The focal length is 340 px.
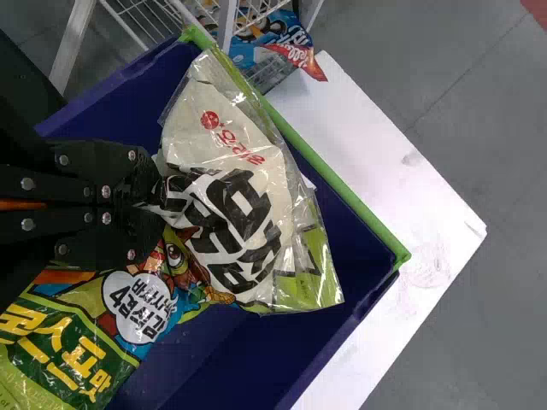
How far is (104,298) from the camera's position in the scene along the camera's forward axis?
42.4 cm

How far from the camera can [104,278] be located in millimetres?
424

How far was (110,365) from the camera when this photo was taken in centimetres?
40.0

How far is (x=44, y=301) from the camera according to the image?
0.406 meters

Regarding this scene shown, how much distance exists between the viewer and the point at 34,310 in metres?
0.396

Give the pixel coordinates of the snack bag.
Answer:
[247, 213]

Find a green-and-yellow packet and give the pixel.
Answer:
(67, 349)

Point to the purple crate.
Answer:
(222, 367)
